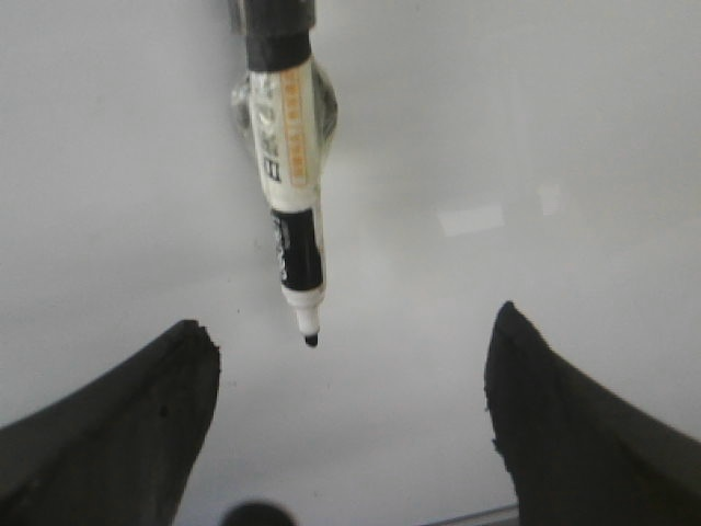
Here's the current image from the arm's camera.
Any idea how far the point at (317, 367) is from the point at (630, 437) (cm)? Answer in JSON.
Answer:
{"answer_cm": 17.0}
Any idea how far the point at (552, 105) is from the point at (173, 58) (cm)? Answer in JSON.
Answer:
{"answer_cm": 11.9}
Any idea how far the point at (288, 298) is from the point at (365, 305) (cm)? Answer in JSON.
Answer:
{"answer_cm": 5.2}
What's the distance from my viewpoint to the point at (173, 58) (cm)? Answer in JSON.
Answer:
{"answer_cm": 15.2}
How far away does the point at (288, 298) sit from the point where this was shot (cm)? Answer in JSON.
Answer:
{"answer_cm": 17.1}
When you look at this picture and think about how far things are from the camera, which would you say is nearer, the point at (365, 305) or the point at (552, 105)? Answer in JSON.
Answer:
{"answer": "point at (552, 105)"}
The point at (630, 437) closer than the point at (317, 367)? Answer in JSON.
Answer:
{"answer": true}
